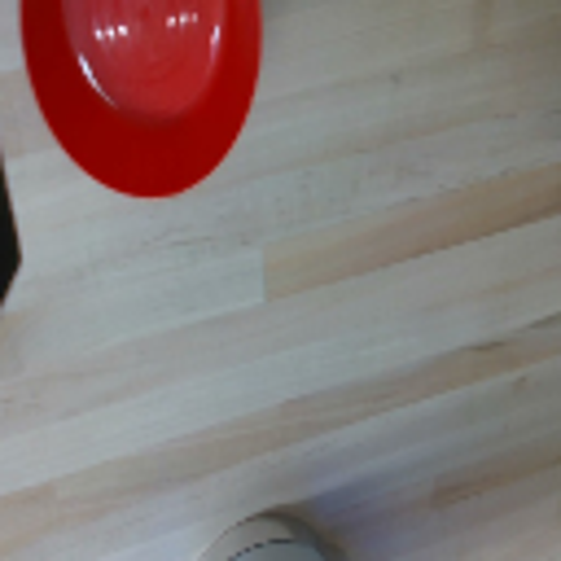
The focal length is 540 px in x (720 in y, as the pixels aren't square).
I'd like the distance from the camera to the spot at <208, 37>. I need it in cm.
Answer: 30.2 cm.
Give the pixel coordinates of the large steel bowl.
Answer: I can't find the large steel bowl in this picture.
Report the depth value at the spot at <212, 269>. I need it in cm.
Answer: 35.0 cm.
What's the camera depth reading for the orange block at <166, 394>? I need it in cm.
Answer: I can't see the orange block here.
